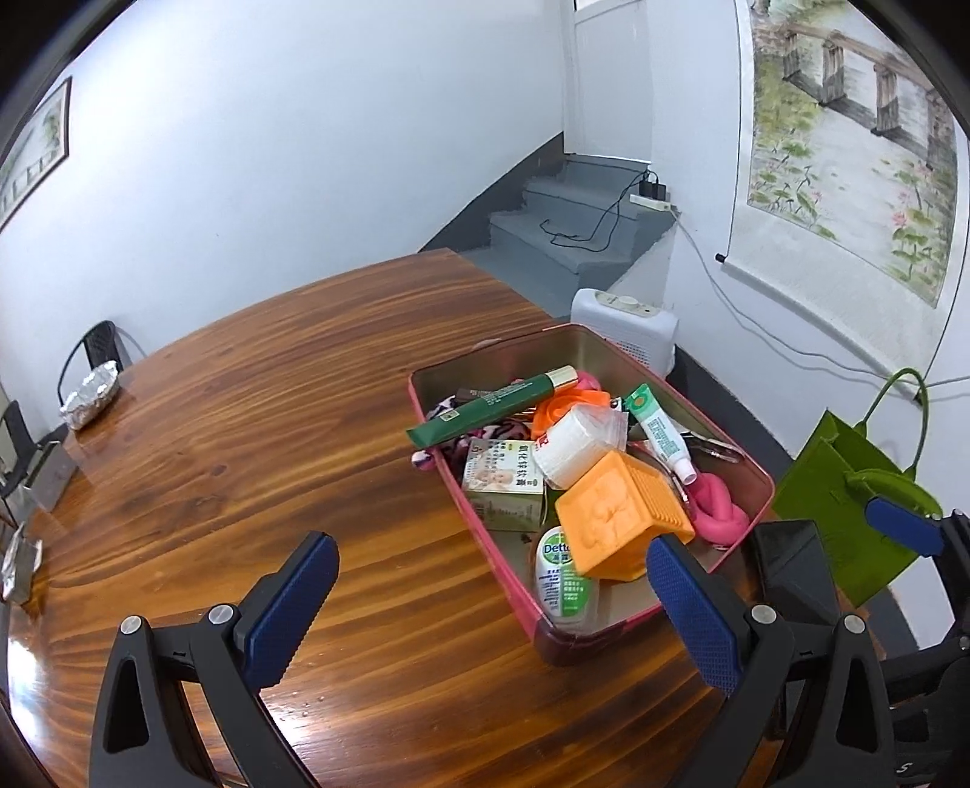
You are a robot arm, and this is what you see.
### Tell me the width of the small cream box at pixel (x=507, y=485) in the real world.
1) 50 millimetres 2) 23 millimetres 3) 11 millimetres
1) 50 millimetres

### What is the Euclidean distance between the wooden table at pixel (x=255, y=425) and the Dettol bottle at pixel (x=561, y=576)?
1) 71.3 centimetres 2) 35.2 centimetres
2) 35.2 centimetres

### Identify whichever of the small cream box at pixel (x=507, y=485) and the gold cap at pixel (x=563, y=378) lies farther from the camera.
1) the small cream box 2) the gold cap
2) the gold cap

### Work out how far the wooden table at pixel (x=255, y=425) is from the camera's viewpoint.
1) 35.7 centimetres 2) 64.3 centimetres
1) 35.7 centimetres

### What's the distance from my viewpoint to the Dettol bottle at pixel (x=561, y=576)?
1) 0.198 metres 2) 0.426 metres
1) 0.198 metres

